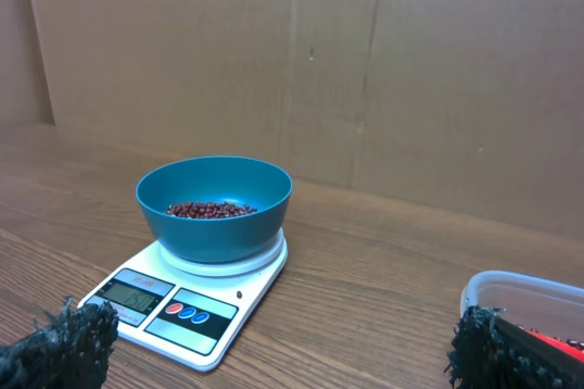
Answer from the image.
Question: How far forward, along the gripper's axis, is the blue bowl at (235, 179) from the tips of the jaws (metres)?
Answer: ~0.359m

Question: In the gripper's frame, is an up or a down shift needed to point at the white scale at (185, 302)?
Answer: down

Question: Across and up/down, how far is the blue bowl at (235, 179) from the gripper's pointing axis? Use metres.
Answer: 0.074m to the left; 0.105m down

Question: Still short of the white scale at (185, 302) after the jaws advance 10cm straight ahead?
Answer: yes

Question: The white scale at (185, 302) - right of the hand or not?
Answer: no

